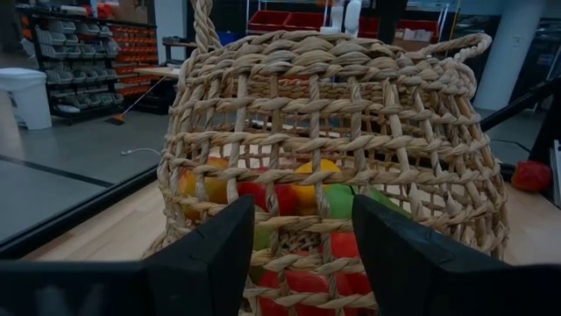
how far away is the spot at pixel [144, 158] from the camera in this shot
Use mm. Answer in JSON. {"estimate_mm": 2750}
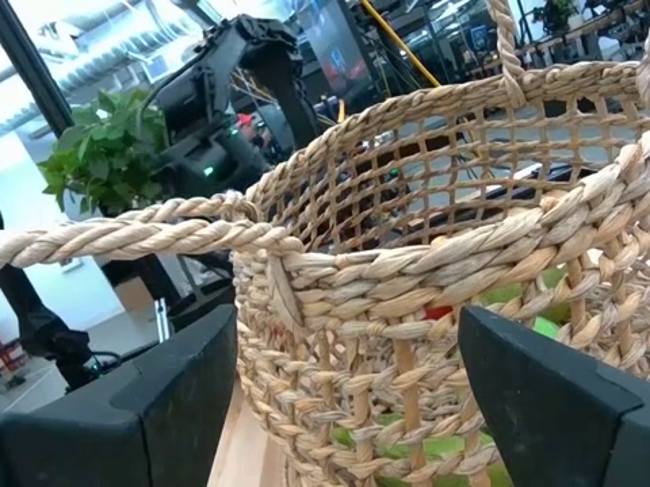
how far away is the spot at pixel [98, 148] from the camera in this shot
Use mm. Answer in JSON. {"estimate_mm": 579}
